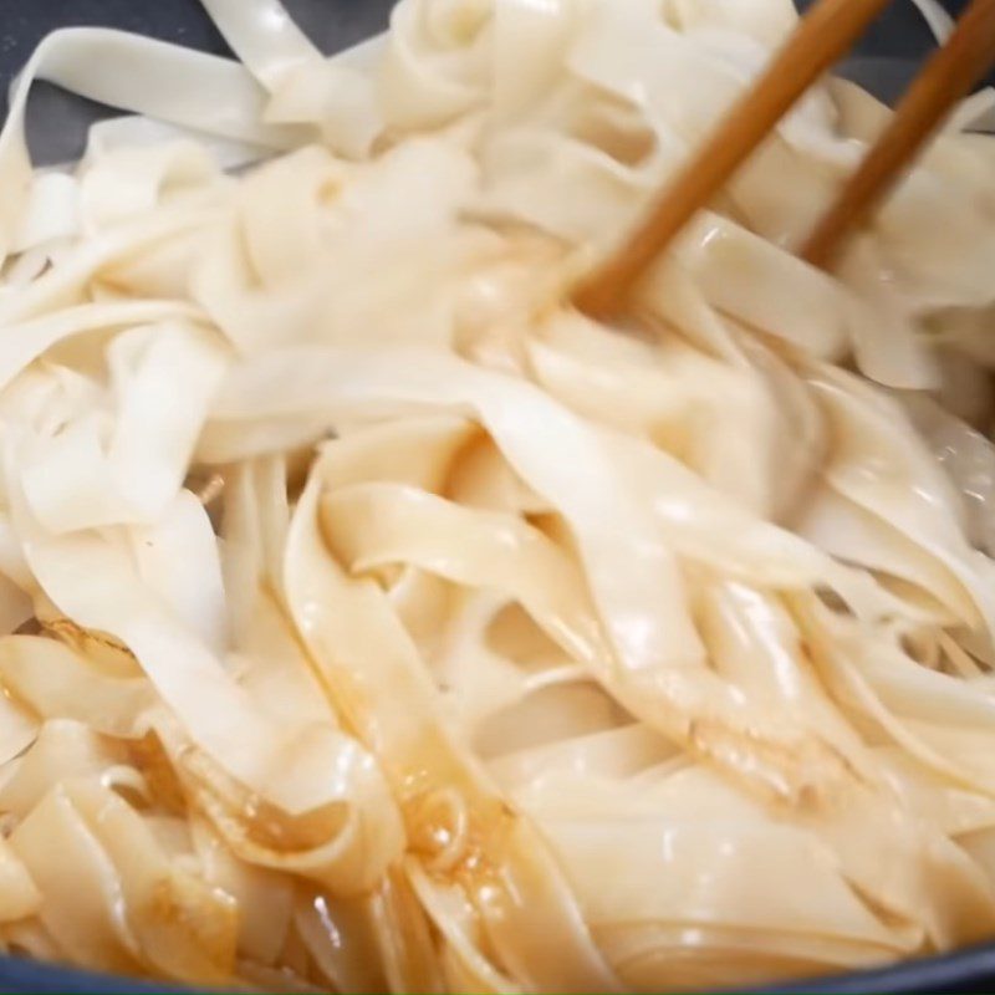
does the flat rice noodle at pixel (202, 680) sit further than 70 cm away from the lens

no

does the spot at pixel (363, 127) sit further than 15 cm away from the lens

yes

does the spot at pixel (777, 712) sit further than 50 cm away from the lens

no

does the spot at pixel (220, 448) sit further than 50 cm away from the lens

no

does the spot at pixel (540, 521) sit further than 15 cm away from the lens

yes

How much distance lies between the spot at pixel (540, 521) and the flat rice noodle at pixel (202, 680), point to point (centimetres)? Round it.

5

